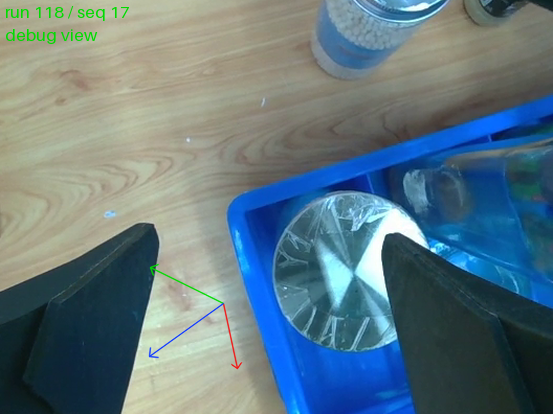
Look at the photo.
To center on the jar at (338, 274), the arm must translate right.
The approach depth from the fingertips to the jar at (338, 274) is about 1.1 cm.
